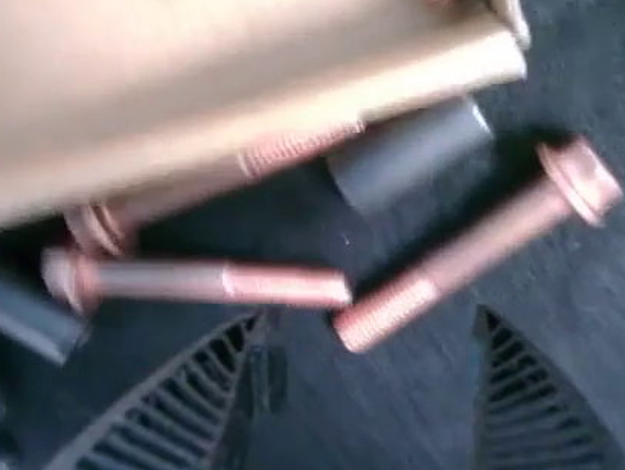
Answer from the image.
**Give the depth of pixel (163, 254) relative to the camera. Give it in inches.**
around 7.9 inches

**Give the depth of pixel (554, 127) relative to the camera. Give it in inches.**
around 6.3 inches

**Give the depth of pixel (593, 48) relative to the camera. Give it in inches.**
around 5.9 inches

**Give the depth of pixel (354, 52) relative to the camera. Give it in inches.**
around 6.6 inches

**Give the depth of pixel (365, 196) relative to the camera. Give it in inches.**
around 6.7 inches

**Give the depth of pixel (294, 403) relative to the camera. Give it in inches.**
around 8.2 inches

